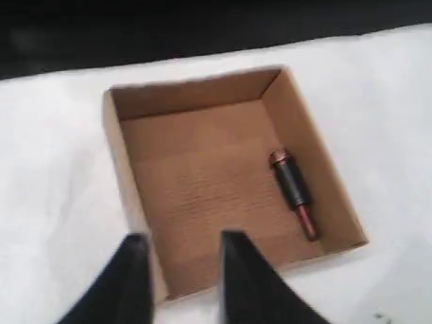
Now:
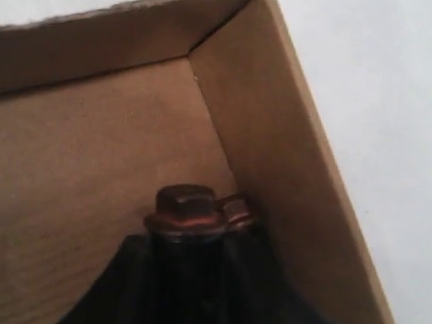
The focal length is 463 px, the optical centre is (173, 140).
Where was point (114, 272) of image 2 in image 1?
on the gripper
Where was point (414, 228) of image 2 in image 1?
[428, 103]
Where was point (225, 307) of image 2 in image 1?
on the gripper
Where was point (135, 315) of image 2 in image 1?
on the gripper
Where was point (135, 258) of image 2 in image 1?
on the gripper
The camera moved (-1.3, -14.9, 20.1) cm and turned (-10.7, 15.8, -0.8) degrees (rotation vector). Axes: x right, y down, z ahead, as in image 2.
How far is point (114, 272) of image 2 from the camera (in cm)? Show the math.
Same point in image 1: it moves with the camera, so can't triangulate
Depth by eye: about 9.4 cm
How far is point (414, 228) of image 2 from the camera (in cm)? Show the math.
Same point in image 1: (428, 103)
Lens distortion: small
Corrected for the turn = (428, 103) rotated by (10.7, -15.8, 0.8) degrees = (286, 24)
Parallax in y = 24 - 228 = -204 px
Pixels from centre = 24 - 140 = -116 px
Depth = (focal length * move down - pixels from centre * move ahead) / parallax = (463 * (-14.9) - (-116) * 20.1) / (-204) = (-6898.7 - (-2331.6)) / (-204) = -4567.1 / (-204) = 22.4 cm
